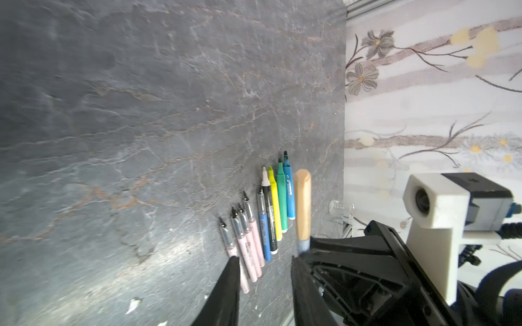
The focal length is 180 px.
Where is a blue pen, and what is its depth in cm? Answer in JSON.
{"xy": [287, 169], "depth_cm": 31.9}
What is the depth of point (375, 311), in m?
0.15
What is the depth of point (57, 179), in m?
0.12
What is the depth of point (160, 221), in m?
0.17
